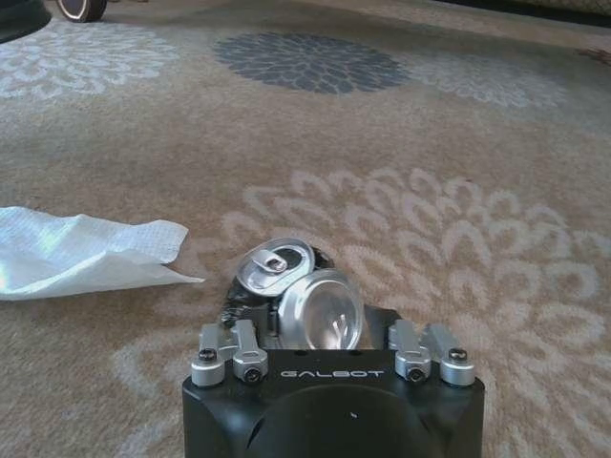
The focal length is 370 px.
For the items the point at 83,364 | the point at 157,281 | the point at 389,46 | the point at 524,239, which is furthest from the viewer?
the point at 389,46

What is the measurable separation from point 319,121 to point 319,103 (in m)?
0.06

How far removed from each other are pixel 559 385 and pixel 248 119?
1.389 feet

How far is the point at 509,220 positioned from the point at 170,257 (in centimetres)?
32.0

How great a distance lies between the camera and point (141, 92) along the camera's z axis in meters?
0.53

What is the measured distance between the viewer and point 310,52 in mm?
757

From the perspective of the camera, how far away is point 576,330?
271 millimetres

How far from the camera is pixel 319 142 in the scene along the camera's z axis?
0.46m

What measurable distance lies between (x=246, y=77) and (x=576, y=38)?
3.947 feet

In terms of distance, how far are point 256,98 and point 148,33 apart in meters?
0.38

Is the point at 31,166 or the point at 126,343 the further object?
the point at 31,166

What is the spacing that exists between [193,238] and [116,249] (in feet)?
0.19

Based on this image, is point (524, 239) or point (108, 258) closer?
point (108, 258)

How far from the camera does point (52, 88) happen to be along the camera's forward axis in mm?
506

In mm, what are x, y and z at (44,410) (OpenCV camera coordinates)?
(-134, 94, 194)

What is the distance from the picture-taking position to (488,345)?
25.3 centimetres

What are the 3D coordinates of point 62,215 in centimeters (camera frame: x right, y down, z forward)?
(-20.1, -1.4, 31.3)

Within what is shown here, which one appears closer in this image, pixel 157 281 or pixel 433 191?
pixel 157 281

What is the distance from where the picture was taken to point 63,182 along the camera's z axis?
0.35 m

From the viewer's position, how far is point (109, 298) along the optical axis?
25.3 cm

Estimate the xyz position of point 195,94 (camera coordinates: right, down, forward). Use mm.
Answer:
(-151, -196, 535)

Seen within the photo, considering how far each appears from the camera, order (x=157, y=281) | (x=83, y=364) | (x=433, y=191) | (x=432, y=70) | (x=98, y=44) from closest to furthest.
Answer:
(x=83, y=364) → (x=157, y=281) → (x=433, y=191) → (x=98, y=44) → (x=432, y=70)

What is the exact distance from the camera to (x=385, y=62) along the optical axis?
0.76m
